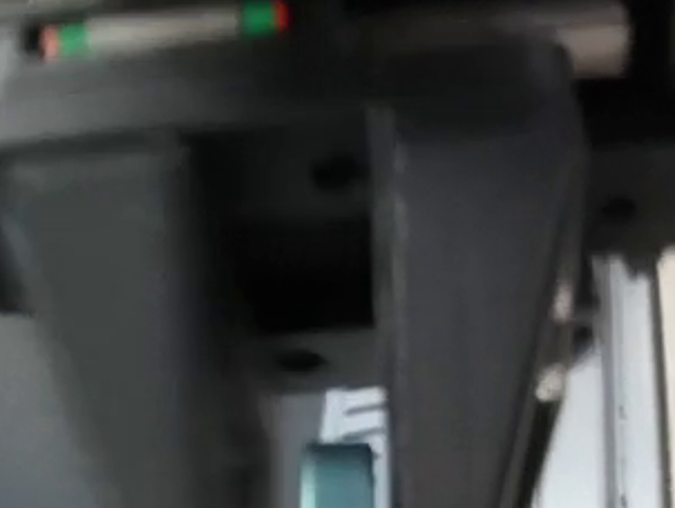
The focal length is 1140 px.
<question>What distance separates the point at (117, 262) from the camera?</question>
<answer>I'd estimate 117 mm.</answer>
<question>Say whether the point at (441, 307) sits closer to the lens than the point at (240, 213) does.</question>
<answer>yes</answer>
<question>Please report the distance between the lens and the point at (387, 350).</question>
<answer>Somewhere near 115 mm.</answer>
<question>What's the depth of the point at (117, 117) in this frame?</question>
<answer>Its depth is about 125 mm.</answer>
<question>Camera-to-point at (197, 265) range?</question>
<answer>The camera is 121 mm from the point at (197, 265).</answer>
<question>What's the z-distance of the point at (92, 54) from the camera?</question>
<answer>It's roughly 132 mm from the lens.</answer>
